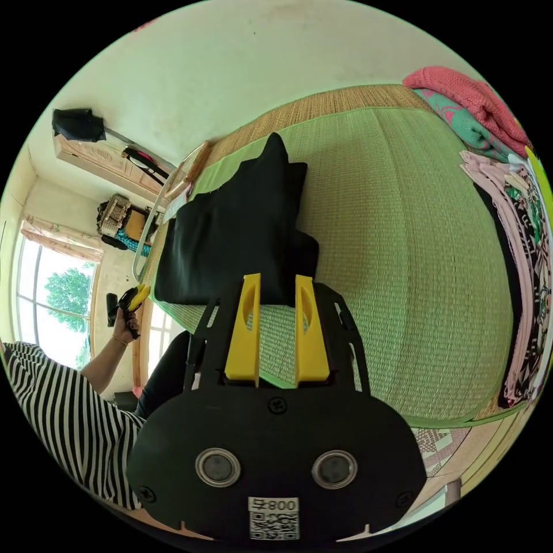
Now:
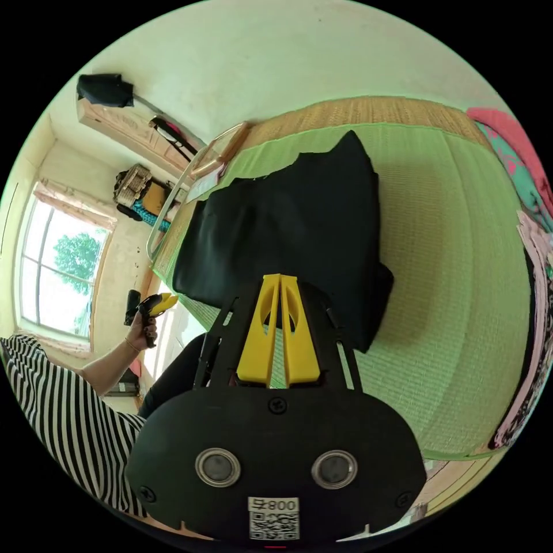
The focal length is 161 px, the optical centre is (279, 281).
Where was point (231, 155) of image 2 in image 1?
[197, 174]
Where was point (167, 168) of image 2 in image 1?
[143, 194]
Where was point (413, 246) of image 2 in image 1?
[337, 213]
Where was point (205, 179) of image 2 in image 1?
[177, 200]
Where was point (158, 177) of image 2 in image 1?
[136, 204]
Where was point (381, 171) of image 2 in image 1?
[310, 159]
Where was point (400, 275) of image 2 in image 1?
[326, 240]
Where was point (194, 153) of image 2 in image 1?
[166, 177]
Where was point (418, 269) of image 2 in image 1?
[344, 230]
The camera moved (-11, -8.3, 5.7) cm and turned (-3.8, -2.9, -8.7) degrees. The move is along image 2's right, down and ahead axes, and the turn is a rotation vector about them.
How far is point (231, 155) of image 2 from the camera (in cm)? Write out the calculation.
Match in image 1: (197, 174)
Lens distortion: too large to triangulate
Depth ≈ 85.2 cm
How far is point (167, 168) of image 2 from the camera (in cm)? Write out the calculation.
Match in image 1: (143, 194)
Lens distortion: too large to triangulate
Depth ≈ 185.7 cm
